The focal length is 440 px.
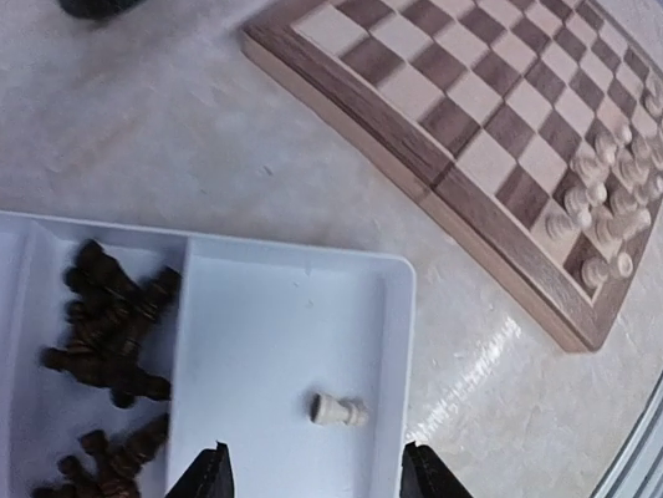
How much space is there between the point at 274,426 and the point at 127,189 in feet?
0.483

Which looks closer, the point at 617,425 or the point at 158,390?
the point at 158,390

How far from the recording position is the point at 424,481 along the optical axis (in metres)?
0.078

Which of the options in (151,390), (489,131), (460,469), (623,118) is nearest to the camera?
(151,390)

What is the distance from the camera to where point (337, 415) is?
0.679ft

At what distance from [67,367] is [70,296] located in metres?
0.038

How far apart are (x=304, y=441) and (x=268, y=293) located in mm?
78

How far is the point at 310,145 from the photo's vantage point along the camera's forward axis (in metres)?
0.247

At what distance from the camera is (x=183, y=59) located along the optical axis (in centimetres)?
24.5

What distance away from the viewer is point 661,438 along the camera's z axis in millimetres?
250

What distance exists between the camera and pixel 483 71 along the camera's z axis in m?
0.254

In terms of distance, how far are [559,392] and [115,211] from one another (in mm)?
285

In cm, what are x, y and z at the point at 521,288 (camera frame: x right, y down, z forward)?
(11.0, 2.2, 23.7)

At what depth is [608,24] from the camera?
0.306m

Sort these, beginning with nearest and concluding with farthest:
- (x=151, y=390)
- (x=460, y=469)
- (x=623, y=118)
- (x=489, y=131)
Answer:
(x=151, y=390) < (x=460, y=469) < (x=489, y=131) < (x=623, y=118)

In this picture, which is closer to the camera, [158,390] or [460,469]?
[158,390]

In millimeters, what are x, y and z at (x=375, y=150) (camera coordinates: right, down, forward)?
(24, -54, 238)

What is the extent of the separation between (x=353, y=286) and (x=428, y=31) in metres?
0.168

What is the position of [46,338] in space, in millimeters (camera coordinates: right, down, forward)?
(-147, 46, 192)

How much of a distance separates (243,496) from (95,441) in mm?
79

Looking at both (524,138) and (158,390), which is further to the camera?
(524,138)

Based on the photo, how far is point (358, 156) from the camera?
251mm

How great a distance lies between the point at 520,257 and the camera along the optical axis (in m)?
0.228
